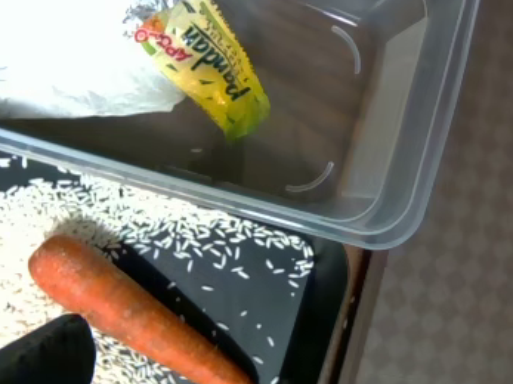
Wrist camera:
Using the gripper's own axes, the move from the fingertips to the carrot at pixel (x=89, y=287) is 107 millimeters to the left, 74 millimeters down and 103 millimeters forward.
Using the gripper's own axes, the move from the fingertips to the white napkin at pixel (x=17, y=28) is 148 millimeters to the left, 31 millimeters up and 167 millimeters forward.
